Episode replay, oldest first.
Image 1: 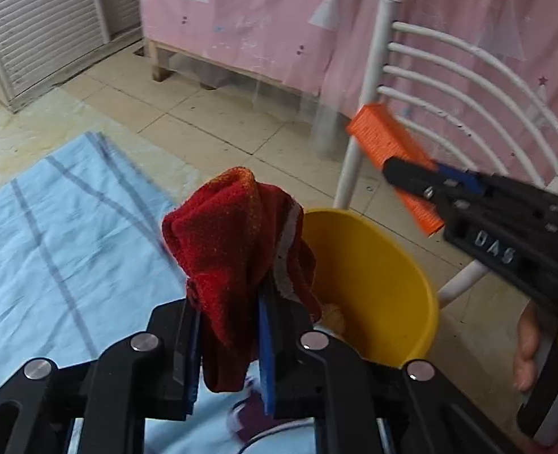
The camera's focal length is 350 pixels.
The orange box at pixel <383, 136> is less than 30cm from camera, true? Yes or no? yes
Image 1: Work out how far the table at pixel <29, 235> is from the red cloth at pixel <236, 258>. 24.2cm
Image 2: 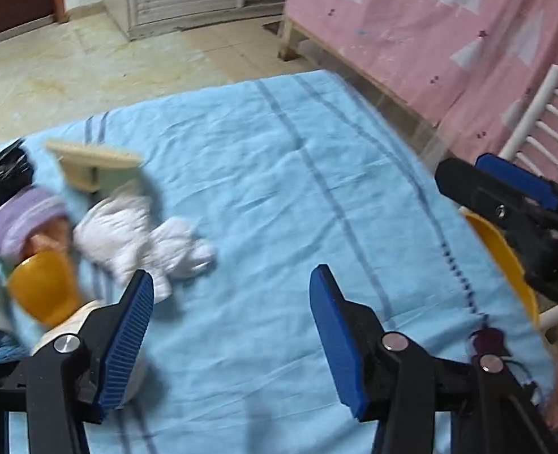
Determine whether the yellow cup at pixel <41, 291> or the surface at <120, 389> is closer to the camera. the surface at <120, 389>
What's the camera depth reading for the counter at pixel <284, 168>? 26.7cm
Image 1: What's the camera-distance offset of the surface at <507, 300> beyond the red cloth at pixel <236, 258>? 99.6cm
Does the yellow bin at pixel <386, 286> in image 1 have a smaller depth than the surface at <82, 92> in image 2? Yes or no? yes
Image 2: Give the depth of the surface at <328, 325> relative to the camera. 10.1cm
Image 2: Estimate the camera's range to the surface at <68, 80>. 138.5cm
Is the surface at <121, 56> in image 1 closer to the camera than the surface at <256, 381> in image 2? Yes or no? no
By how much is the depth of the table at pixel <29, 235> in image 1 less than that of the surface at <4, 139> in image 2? 87.4cm
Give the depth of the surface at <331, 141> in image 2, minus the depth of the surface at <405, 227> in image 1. -96.4cm
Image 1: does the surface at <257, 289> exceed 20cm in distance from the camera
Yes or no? no
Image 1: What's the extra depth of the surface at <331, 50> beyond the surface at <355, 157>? 50.1cm
